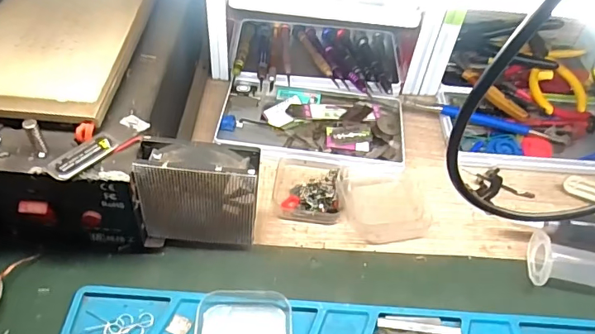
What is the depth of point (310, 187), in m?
0.395
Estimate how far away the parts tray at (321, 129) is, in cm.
45.4
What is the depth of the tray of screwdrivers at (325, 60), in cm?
51.6
